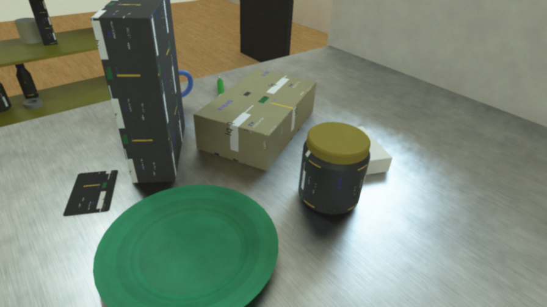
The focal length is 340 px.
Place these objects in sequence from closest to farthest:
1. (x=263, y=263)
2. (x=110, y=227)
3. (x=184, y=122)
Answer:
(x=263, y=263), (x=110, y=227), (x=184, y=122)

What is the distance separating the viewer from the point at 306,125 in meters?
0.635

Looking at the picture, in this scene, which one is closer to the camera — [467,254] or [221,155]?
[467,254]

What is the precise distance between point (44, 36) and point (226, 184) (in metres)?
1.216

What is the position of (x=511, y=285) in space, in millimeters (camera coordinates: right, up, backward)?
(260, -145, -375)

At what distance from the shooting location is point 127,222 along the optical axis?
0.405 metres

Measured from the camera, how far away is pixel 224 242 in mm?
400

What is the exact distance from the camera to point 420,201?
1.575 ft

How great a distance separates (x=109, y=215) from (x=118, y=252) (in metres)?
0.076

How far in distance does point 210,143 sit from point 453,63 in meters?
0.587

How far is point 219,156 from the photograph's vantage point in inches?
21.45

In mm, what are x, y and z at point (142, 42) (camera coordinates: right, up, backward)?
(-143, 121, -373)

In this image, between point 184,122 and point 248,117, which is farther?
point 184,122

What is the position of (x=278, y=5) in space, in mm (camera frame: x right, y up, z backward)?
(36, 1169, -2691)

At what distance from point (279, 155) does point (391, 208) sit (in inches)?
7.41

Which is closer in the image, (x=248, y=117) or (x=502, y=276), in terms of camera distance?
(x=502, y=276)

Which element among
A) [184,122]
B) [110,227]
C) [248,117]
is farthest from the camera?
[184,122]

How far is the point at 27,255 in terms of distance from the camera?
37.8 cm

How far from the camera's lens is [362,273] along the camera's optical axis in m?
0.379

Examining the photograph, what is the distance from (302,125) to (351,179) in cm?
24.0

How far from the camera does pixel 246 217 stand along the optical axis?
42.4 centimetres

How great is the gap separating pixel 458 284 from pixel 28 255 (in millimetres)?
473

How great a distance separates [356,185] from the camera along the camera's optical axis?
0.424m
